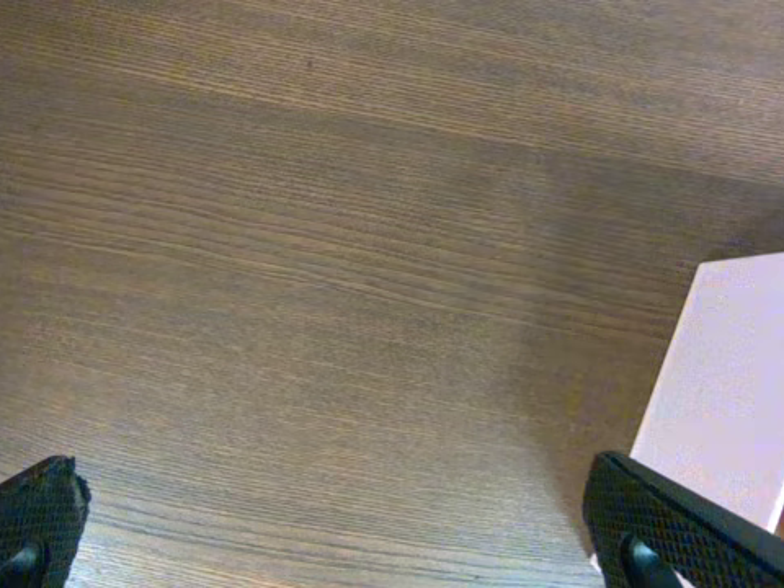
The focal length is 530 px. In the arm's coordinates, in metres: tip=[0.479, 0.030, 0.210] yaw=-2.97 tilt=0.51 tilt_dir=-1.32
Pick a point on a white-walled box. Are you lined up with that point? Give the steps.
White-walled box: at (770, 304)
Spot straight below the gripper: (352, 372)
Offset right in the image ≈ 0.192 m
Offset up in the image ≈ 0.040 m
Image right, in the arm's axes = (cos(yaw), sin(yaw)) = (cos(-2.97), sin(-2.97)) = (-0.985, -0.171)
Image up, in the arm's axes = (-sin(yaw), cos(yaw)) = (0.171, -0.985)
Move = offset right × image right + offset up × image up = 0.192 × (-0.985, -0.171) + 0.040 × (0.171, -0.985) = (-0.182, -0.072) m
New position = tip + move = (0.479, 0.030) + (-0.182, -0.072) = (0.297, -0.042) m
Length of the move = √((-0.182)² + (-0.072)²) = 0.196 m
Lined up (within 0.02 m)? 0.196 ≥ 0.02, so no
